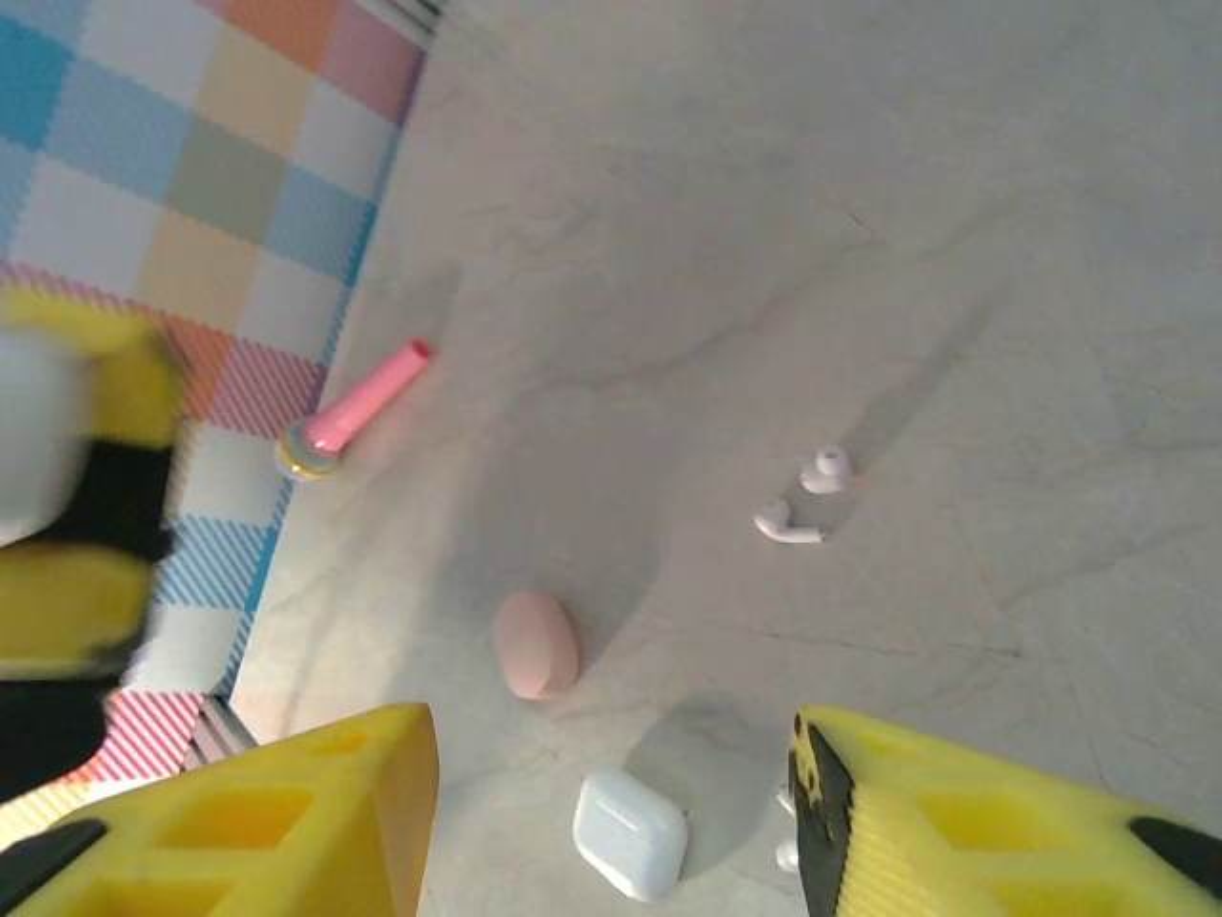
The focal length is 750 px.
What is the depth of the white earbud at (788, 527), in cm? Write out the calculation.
True size ≈ 2.6 cm
Endpoints: (762, 509), (812, 544)
Apparent size = sqrt((812 - 762)^2 + (544 - 509)^2) = 61 px
Depth = focal length * true size / apparent size = 750 * 2.6 / 61 = 32.0 cm
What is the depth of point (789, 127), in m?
0.387
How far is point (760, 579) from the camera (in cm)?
33.7
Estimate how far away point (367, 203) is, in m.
0.773
